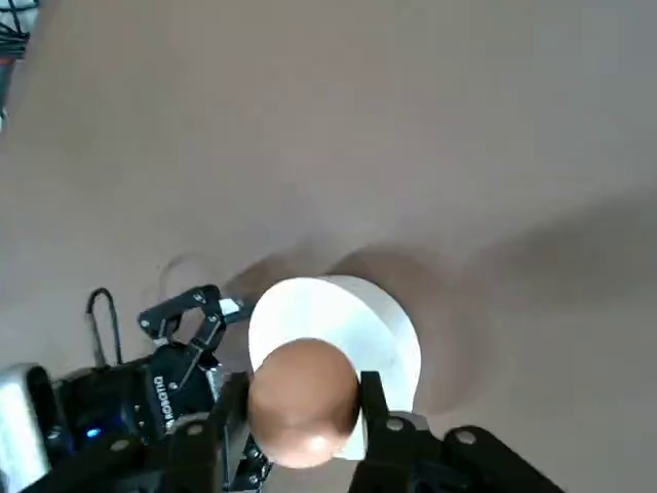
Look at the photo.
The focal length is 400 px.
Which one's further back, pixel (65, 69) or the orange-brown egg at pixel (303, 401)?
It's pixel (65, 69).
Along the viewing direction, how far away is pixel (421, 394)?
About 26.1 cm from the camera.
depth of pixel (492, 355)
It's about 22.7 cm away.
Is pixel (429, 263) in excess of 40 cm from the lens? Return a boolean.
False
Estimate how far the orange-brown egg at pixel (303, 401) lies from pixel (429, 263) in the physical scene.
13.3 cm or so.
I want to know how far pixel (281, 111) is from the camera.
27.1 cm or so.
